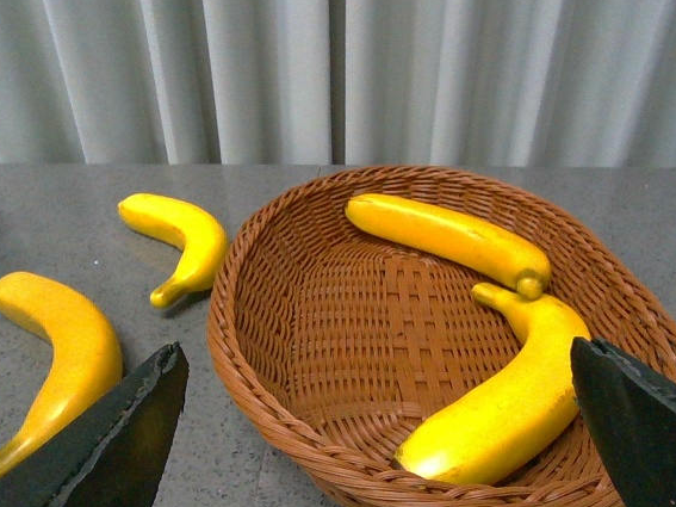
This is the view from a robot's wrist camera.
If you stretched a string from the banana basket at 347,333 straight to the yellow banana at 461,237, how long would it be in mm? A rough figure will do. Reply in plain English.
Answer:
The distance is about 124 mm.
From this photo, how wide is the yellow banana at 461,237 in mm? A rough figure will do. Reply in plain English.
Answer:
Maybe 40 mm.
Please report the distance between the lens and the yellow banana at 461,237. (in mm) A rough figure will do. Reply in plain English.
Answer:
The depth is 375 mm.
